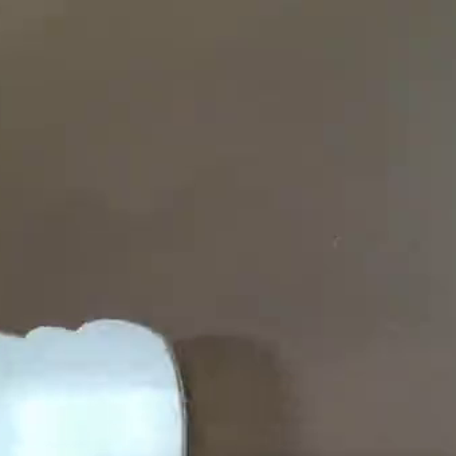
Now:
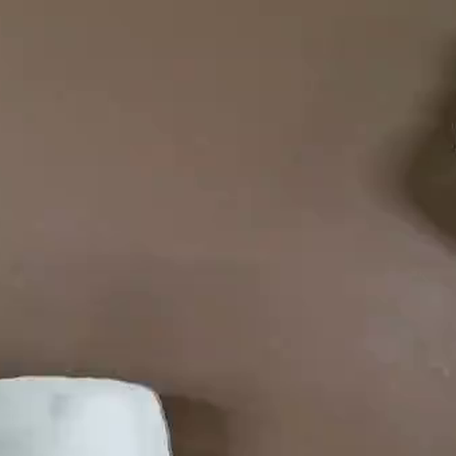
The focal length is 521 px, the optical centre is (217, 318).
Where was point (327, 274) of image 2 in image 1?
[296, 76]
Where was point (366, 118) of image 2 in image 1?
out of view
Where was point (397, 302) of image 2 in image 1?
[394, 64]
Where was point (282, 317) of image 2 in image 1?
[262, 148]
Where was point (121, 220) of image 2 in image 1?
[53, 138]
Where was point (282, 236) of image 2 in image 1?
[227, 65]
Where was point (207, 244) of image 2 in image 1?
[149, 116]
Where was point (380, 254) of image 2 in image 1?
[348, 23]
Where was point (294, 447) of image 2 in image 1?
[340, 290]
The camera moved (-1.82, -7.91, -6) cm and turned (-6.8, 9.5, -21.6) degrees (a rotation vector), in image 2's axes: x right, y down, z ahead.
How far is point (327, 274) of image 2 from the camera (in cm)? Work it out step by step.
Same point in image 1: (296, 76)
Lens distortion: small
With the camera's turn undone = (296, 76) rotated by (6.8, -9.5, 21.6) degrees = (311, 38)
Parallax in y = 38 - 274 = -236 px
Pixels from centre = 38 - 318 = -280 px
Depth = (focal length * move down - pixels from centre * move ahead) / parallax = (521 * (-7.91) - (-280) * (-6)) / (-236) = (-4121.11 - 1680) / (-236) = -5801.11 / (-236) = 24.6 cm
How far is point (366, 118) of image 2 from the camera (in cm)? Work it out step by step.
Same point in image 1: out of view, so can't triangulate
Depth ~ 24.9 cm
